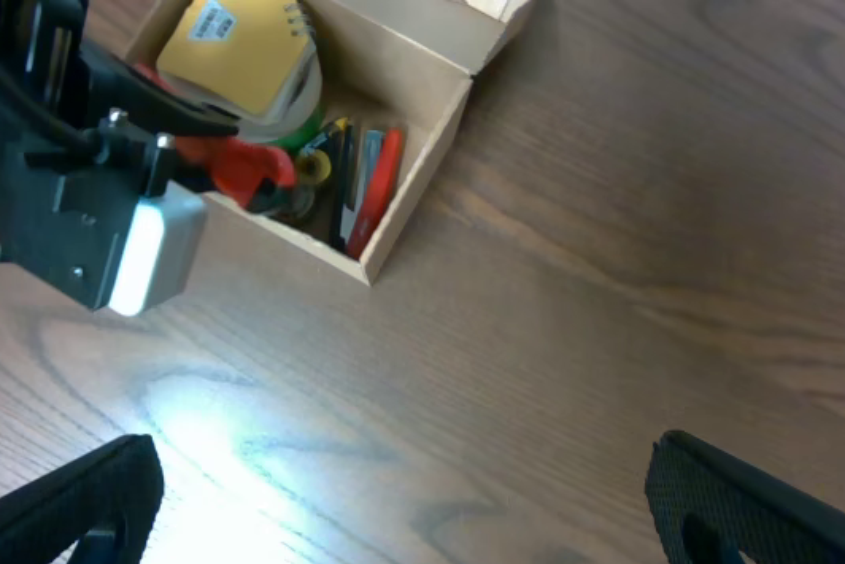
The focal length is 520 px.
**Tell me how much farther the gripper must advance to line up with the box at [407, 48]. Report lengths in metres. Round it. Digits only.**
0.28

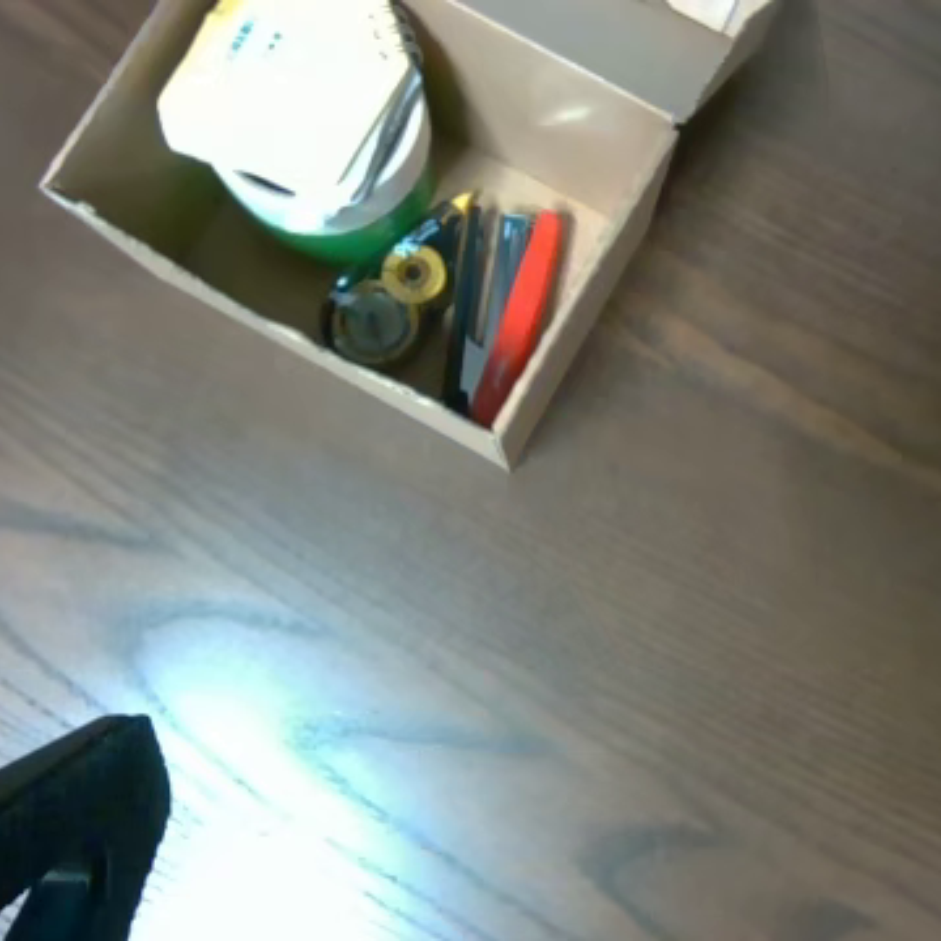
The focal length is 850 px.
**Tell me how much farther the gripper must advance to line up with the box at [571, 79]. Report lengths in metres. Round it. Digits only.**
0.28

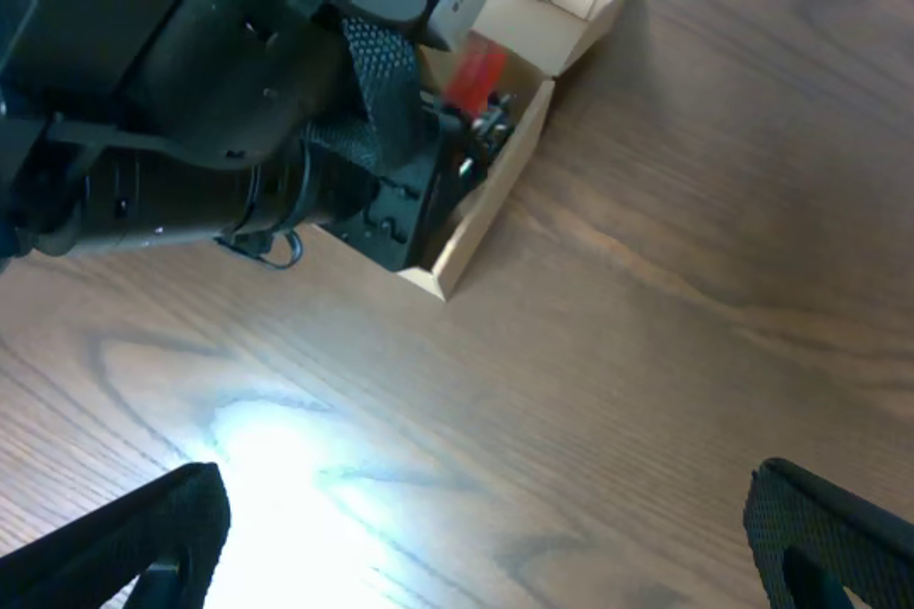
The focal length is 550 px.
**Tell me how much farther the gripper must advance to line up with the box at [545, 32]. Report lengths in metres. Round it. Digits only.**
0.32

